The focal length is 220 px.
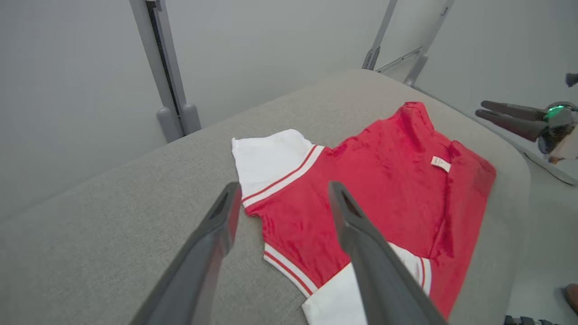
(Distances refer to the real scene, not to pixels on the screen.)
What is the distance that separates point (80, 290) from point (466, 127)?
709 mm

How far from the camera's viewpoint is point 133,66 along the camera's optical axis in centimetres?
47.7

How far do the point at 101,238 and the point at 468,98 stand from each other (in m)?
1.387

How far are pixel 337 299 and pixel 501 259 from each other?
0.868 feet

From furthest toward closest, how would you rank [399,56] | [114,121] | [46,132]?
[399,56]
[114,121]
[46,132]

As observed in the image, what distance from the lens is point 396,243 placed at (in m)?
0.269

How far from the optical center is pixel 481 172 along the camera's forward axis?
1.175 feet

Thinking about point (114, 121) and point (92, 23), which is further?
point (114, 121)

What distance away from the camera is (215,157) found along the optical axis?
0.335m

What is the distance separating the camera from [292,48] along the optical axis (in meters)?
0.746

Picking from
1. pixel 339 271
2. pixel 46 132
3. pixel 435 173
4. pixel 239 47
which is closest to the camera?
pixel 339 271

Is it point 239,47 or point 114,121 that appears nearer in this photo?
point 114,121

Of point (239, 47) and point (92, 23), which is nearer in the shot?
point (92, 23)

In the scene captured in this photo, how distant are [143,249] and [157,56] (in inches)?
18.23

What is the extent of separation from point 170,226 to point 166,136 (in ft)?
1.558

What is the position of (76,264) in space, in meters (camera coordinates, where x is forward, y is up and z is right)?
(0.216, -0.096, -0.218)

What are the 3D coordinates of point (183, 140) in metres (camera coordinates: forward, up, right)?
(0.370, 0.054, -0.177)

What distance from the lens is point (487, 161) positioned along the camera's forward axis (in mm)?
379

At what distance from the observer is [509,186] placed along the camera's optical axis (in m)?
0.393

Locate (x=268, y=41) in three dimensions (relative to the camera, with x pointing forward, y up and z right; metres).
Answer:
(0.660, 0.394, -0.062)

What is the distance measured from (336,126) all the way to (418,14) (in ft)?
4.345

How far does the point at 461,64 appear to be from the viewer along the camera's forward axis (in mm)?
987

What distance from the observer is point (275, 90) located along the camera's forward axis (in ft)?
2.686
